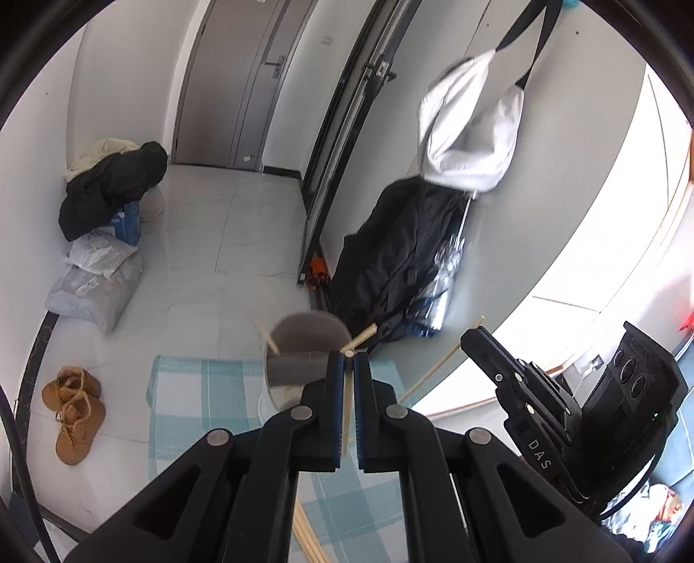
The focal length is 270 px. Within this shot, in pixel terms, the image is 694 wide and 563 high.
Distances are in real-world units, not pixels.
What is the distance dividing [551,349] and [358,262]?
0.76 m

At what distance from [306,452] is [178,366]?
1.331 feet

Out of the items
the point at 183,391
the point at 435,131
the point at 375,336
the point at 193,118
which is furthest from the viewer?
the point at 193,118

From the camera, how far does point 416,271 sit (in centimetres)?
54.0

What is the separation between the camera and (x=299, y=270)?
51.31 inches

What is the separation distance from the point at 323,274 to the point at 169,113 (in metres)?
1.96

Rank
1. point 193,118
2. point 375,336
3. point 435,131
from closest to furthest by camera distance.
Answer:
point 435,131
point 375,336
point 193,118

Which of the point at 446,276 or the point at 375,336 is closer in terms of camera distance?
the point at 446,276

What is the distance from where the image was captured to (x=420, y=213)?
47.9cm

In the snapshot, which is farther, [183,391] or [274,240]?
[274,240]

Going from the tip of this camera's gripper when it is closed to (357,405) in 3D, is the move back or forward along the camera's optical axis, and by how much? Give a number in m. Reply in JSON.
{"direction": "back", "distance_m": 0.047}

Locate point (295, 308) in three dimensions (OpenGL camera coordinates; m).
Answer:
(-0.219, -0.057, -1.141)

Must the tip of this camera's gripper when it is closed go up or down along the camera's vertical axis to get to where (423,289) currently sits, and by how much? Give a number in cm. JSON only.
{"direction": "up", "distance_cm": 4.8}

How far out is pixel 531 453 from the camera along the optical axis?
100 mm

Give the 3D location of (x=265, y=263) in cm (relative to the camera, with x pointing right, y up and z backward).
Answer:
(-40.7, 16.3, -129.4)

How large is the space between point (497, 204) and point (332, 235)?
2.979ft

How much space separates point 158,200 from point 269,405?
155.1 centimetres

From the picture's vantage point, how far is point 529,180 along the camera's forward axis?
37.0 cm

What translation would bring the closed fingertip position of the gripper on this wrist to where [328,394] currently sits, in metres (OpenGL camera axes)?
(-0.006, 0.001, 0.043)

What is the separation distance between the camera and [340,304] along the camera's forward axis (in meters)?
0.66

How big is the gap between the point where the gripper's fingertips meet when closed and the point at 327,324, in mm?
199

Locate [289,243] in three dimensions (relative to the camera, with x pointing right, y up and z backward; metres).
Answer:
(-0.322, 0.297, -1.487)

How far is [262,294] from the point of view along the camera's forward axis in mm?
1139

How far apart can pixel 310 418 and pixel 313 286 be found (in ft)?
3.81

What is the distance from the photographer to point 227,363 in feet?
1.35

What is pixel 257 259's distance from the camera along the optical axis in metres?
1.29

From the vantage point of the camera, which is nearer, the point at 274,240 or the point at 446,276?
the point at 446,276
